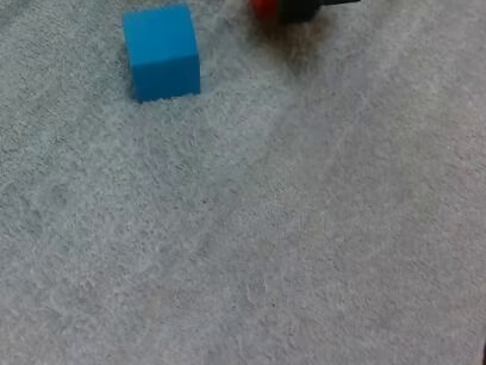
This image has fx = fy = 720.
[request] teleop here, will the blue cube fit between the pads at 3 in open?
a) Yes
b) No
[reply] a
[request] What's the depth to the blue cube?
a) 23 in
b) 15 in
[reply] b
